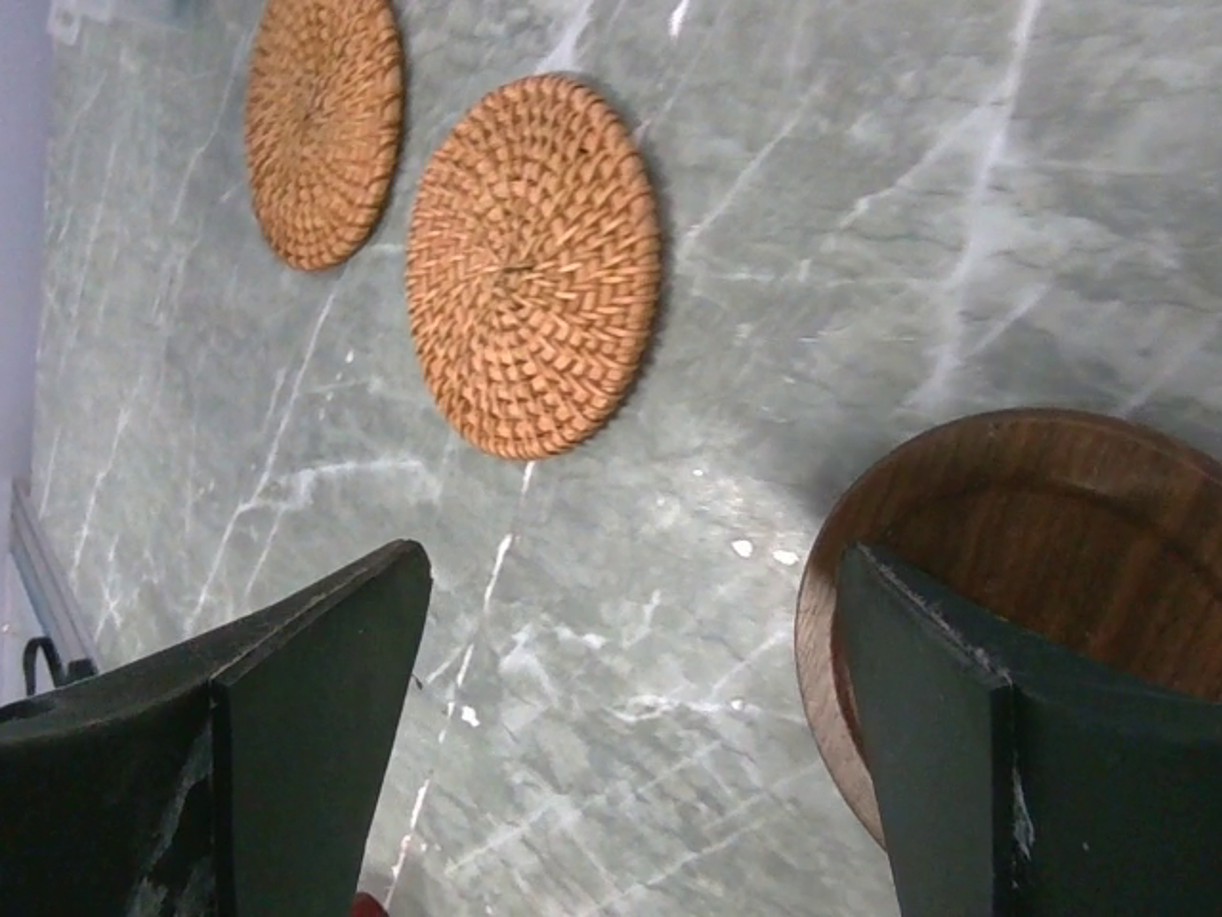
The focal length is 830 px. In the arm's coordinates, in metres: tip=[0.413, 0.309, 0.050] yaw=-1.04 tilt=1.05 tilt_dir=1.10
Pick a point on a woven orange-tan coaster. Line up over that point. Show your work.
Woven orange-tan coaster: at (325, 65)
Going straight down, the gripper lands at: (757, 536)
Offset right in the picture: about -0.168 m
Offset up in the picture: about 0.140 m
Picture right, in the arm's axes = (cos(yaw), sin(yaw)) = (cos(-1.04), sin(-1.04)) = (0.506, -0.862)
Picture up, in the arm's axes = (-sin(yaw), cos(yaw)) = (0.862, 0.506)
Move = offset right * picture right + offset up * picture up = -0.168 * (0.506, -0.862) + 0.140 * (0.862, 0.506) = (0.036, 0.216) m
New position = tip + move = (0.413, 0.309) + (0.036, 0.216) = (0.449, 0.525) m
Length of the move = sqrt(0.036^2 + 0.216^2) = 0.219 m
Lined up already (within 0.02 m)? 0.219 >= 0.02, so no
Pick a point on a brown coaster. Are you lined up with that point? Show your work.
Brown coaster: at (533, 234)
Going straight down, the gripper lands at: (757, 536)
Offset right in the picture: about -0.063 m
Offset up in the picture: about 0.071 m
Picture right, in the arm's axes = (cos(yaw), sin(yaw)) = (cos(-1.04), sin(-1.04)) = (0.506, -0.862)
Picture up, in the arm's axes = (-sin(yaw), cos(yaw)) = (0.862, 0.506)
Move = offset right * picture right + offset up * picture up = -0.063 * (0.506, -0.862) + 0.071 * (0.862, 0.506) = (0.029, 0.090) m
New position = tip + move = (0.413, 0.309) + (0.029, 0.090) = (0.442, 0.399) m
Length of the move = sqrt(0.029^2 + 0.090^2) = 0.095 m
Lined up (within 0.02 m)? 0.095 >= 0.02, so no
